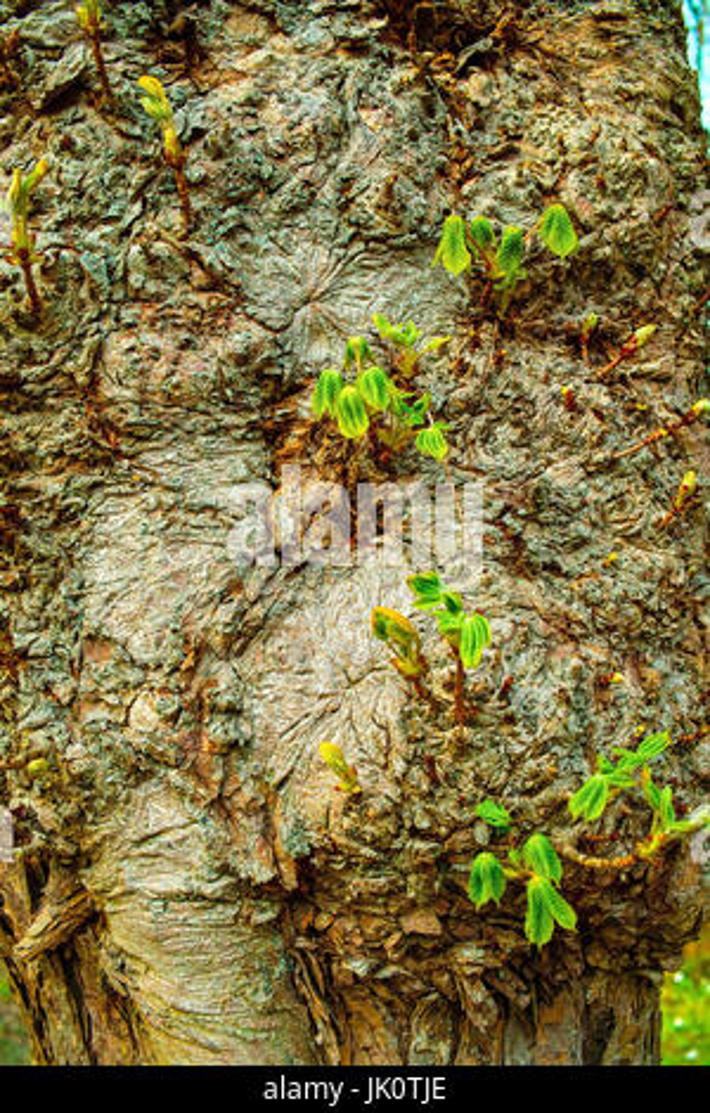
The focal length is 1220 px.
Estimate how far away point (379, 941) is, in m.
0.776
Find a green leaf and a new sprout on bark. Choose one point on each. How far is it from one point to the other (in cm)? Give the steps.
Green leaf: at (538, 912), depth ≈ 69.5 cm
New sprout on bark: at (169, 140), depth ≈ 76.3 cm
Gap across the image ≈ 51.3 cm
Depth gap = 76.3 − 69.5 = 6.8 cm
Distance = √(gap across the image² + depth gap²) = √(51.3² + 6.8²) = 51.7 cm
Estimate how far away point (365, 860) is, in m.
0.760
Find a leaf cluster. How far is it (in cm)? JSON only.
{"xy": [502, 247], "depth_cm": 76.4}
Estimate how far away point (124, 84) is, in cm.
81.1
